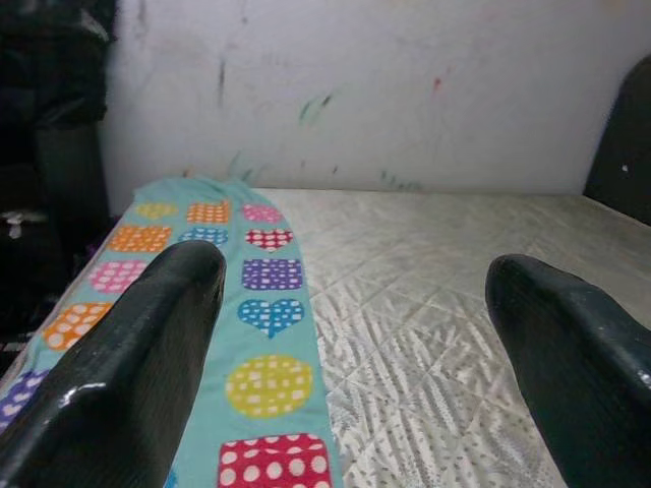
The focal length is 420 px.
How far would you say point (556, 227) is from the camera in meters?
1.26

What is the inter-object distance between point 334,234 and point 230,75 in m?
0.59

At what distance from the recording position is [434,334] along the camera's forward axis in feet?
2.36

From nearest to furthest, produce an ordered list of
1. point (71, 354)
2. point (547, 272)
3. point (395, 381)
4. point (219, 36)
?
point (71, 354) < point (547, 272) < point (395, 381) < point (219, 36)

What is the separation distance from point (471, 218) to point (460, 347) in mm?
667

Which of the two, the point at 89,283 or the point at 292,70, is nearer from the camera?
the point at 89,283

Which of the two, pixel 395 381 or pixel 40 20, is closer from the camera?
pixel 395 381

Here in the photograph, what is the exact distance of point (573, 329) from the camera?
2.69 inches

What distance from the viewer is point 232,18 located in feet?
3.83

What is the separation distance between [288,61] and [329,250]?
2.079 feet

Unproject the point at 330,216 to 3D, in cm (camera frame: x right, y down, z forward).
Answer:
(0.0, -7.6, 117.8)

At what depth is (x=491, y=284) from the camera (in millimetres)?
99

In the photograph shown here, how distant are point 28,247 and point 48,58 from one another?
45.4cm

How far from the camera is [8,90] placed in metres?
0.84

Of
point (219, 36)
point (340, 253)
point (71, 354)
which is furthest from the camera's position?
point (219, 36)

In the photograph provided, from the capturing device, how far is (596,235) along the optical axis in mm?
1227

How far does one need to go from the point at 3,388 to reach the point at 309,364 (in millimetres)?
406

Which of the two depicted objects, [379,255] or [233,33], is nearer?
[379,255]

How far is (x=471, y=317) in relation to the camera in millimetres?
773

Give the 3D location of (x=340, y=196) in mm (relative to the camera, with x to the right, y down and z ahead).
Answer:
(33, -149, 1340)

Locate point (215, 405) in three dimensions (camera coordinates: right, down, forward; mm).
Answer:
(-152, 215, 541)

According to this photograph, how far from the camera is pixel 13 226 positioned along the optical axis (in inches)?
38.52
